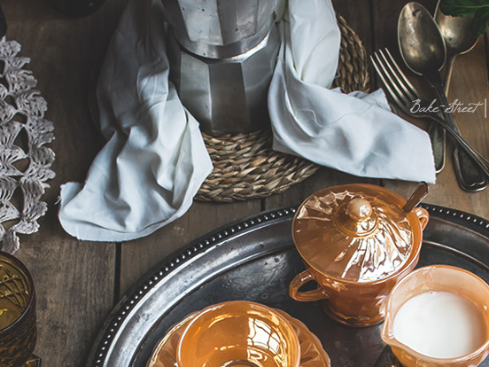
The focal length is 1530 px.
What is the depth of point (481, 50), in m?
1.35
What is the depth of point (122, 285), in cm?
125.3
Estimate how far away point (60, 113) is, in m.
1.33
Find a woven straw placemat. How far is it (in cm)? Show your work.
Position in the image: (255, 149)
Opposite edges: (197, 199), (365, 53)
Size in the image = sqrt((365 - 197)^2 + (199 - 53)^2) = 223 px
True size: about 18.4 cm
Distance from the camera = focal length * true size / size in the image = 1530 * 18.4 / 223 = 126.2 cm
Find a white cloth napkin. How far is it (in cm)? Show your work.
Position in the image: (174, 136)
Opposite edges: (63, 188), (381, 92)
Size in the image = sqrt((381 - 63)^2 + (188 - 92)^2) = 332 px
True size: about 27.5 cm
Distance from the camera = focal length * true size / size in the image = 1530 * 27.5 / 332 = 126.7 cm
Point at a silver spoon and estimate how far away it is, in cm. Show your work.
Position in the image: (429, 67)
Opposite edges: (407, 3), (474, 191)
Size in the image = sqrt((474 - 407)^2 + (191 - 3)^2) = 200 px
True size: about 17.1 cm
Distance from the camera = focal length * true size / size in the image = 1530 * 17.1 / 200 = 130.8 cm
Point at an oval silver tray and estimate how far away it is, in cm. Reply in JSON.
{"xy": [351, 358], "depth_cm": 119.7}
